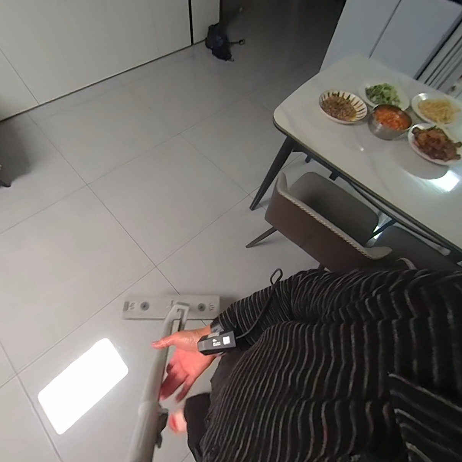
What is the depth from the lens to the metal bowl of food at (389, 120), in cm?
95.1
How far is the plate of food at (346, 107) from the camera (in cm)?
99.2
